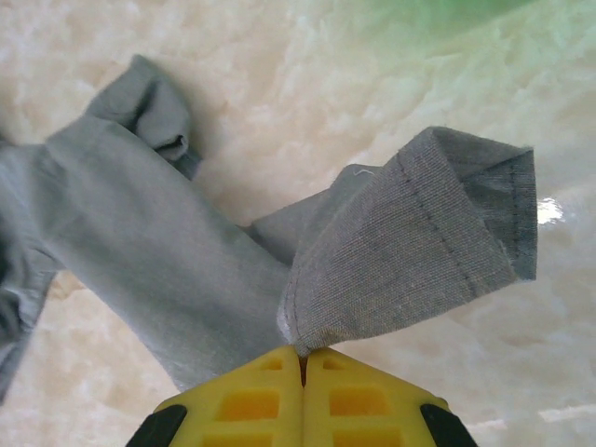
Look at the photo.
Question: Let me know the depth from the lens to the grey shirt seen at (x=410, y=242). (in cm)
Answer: Approximately 8.2 cm.

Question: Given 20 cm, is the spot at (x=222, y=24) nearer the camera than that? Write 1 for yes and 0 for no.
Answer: 0

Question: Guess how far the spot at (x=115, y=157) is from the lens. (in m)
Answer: It's 0.251 m away.

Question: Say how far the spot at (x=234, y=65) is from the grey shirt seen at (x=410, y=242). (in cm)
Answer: About 25.3 cm apart.

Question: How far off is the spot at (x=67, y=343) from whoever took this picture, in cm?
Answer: The camera is 33.6 cm from the spot at (x=67, y=343).

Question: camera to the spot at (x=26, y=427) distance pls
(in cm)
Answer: I'd estimate 35.0 cm.

